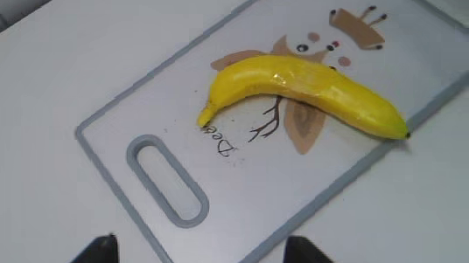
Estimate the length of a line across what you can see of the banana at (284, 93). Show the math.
Physical span: about 15.6 cm
Opposite edges: (210, 89), (386, 100)
Apparent span = sqrt((386 - 210)^2 + (100 - 89)^2) = 176 px
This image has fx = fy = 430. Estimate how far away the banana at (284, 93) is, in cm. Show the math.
Distance from the camera = focal length * physical span / apparent span = 430 * 15.6 / 176 = 38.1 cm
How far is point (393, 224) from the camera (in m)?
0.365
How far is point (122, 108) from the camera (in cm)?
45.6
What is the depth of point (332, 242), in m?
0.368
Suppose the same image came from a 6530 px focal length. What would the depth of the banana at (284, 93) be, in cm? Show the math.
Distance from the camera = focal length * physical span / apparent span = 6530 * 15.6 / 176 = 578.8 cm
